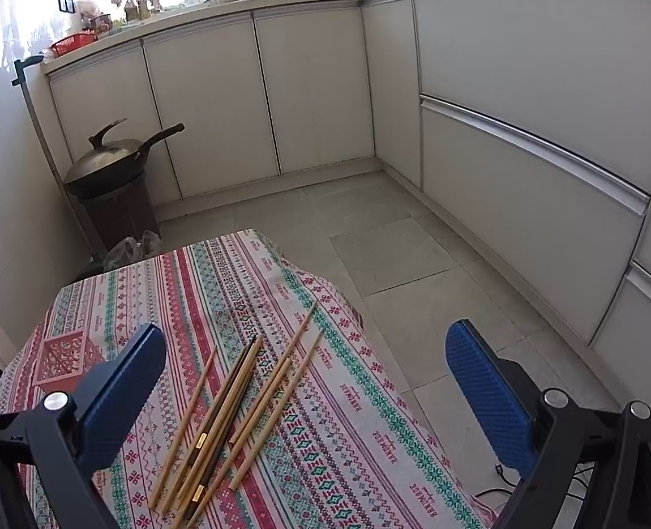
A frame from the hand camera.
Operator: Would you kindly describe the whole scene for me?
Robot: A kitchen with pale cabinets and a tiled floor is seen from behind a gripper with two blue pads. In front is a surface covered with a colourful patterned cloth, with several wooden and black sticks and a small pink basket on it. A lidded pan stands near the cabinets at the back left.
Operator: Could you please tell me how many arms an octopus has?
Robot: An octopus has eight arms.
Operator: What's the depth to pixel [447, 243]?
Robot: 39.8 inches.
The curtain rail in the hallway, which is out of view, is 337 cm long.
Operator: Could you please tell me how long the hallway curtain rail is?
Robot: The hallway curtain rail is 337 cm long.
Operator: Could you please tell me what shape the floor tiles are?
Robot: Rectangular
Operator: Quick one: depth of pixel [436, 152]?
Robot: 37.0 inches.
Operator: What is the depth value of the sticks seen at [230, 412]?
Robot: 14.3 inches.
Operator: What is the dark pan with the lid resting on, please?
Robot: A dark brown stand
